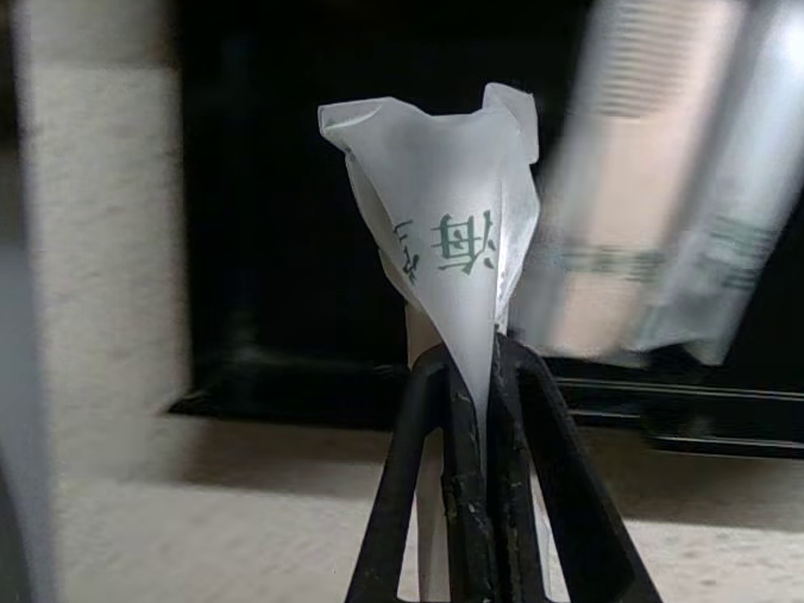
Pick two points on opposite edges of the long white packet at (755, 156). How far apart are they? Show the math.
True size ≈ 2.5 cm
Opposite edges: (716, 139), (803, 179)
Apparent size = sqrt((803 - 716)^2 + (179 - 139)^2) = 96 px
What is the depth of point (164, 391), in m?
0.254
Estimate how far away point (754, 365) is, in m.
0.225
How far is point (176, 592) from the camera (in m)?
0.270
